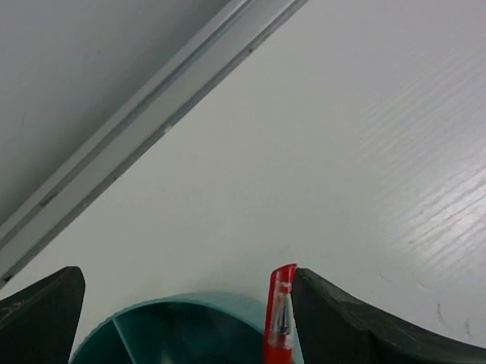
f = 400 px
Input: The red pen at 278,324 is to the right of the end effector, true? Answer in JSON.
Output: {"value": true}
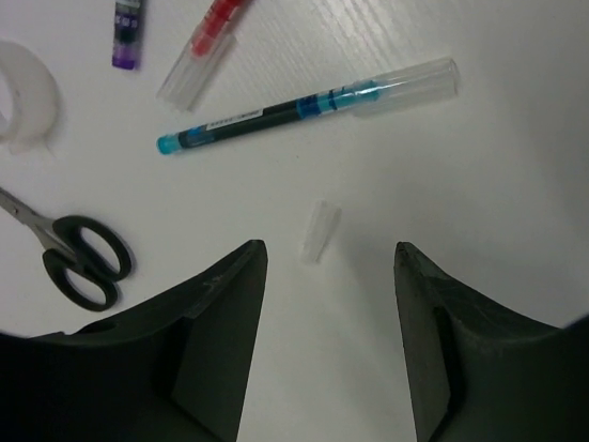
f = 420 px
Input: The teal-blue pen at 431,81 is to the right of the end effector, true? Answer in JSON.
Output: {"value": true}
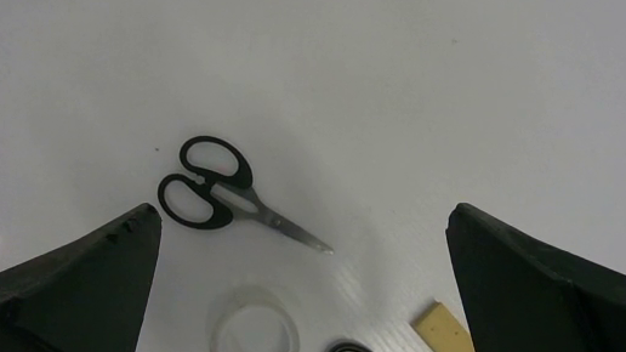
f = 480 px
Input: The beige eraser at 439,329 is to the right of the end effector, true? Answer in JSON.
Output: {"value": true}
